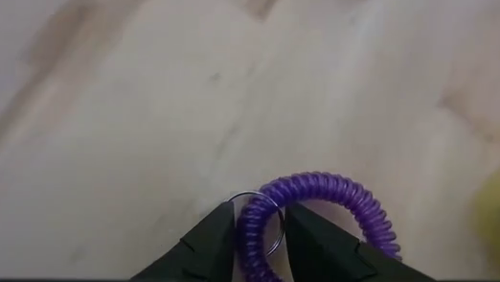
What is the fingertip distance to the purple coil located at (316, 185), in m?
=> ~0.022 m.
